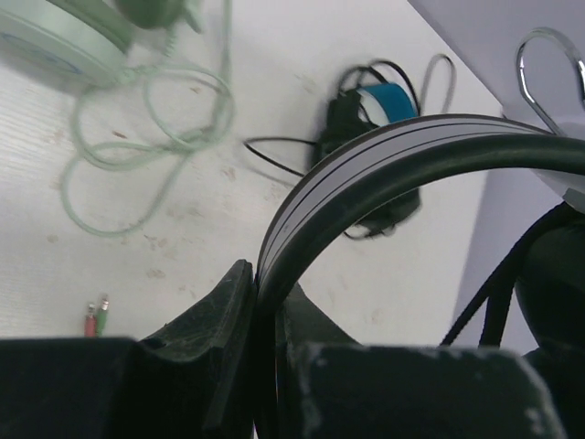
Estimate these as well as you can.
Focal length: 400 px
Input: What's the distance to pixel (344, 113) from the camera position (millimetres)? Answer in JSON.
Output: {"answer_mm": 478}
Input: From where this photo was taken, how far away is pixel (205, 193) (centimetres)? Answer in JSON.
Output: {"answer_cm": 42.7}
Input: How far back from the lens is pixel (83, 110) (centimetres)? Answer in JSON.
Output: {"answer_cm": 34.1}
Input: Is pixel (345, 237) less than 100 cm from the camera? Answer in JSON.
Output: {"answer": true}
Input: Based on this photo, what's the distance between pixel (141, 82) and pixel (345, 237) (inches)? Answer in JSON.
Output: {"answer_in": 13.4}
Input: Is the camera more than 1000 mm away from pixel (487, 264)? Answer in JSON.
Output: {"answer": false}
